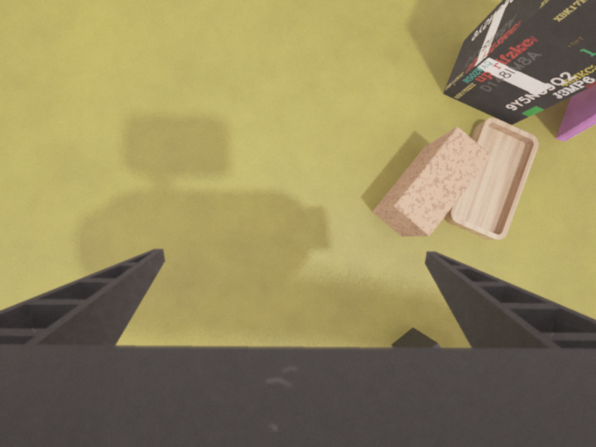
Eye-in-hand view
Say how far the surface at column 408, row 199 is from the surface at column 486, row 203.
95 mm.

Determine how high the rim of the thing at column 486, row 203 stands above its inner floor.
8 mm.

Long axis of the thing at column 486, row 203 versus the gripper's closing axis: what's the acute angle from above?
68°.

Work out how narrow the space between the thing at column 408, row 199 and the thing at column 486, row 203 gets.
4 mm.

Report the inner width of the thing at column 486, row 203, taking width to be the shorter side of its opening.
40 mm.

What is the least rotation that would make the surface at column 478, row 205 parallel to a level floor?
0°.

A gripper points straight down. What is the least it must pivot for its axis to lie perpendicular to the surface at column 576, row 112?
77°.

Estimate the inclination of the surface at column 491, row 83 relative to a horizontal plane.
90°.

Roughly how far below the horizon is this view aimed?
85°.

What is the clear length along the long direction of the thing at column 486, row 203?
82 mm.

